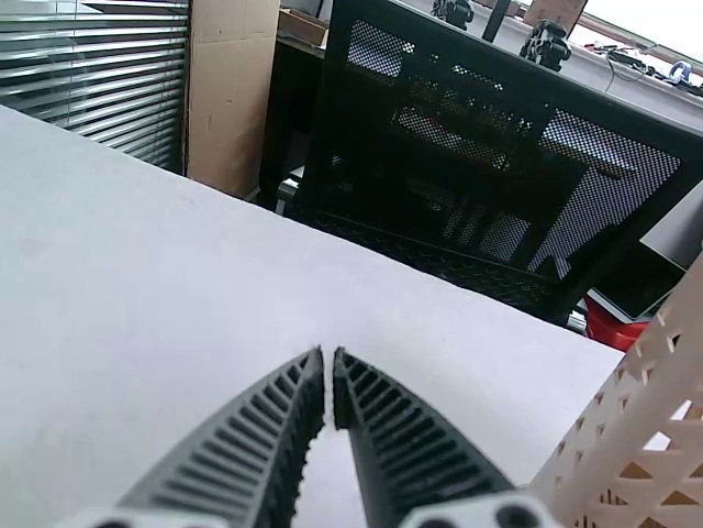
Operator: The point at column 65, row 100: more than 280 millimetres from the lens or not?
Robot: yes
Operator: closer to camera: the point at column 565, row 513 or the basket at column 665, row 352? Reply in plain English.
Robot: The basket at column 665, row 352, it seems.
Operator: Depth of the point at column 282, row 53 minus depth of the point at column 240, row 74? Roughly is fine. Reply in plain English.
Robot: I'd say 182 millimetres.
Operator: Guess how far the point at column 615, row 242 is from the lens. Roughly is fine. Reply in plain English.
Robot: The depth is 614 millimetres.
Operator: how far the point at column 282, row 53 from the point at column 615, row 242
Roughly is fine. Reply in plain English.
Robot: It comes to 952 millimetres.
Operator: What distance is there between the basket at column 665, row 352 and the point at column 240, row 74? Roughly is fine. Reply in plain English.
Robot: Looks like 1057 millimetres.
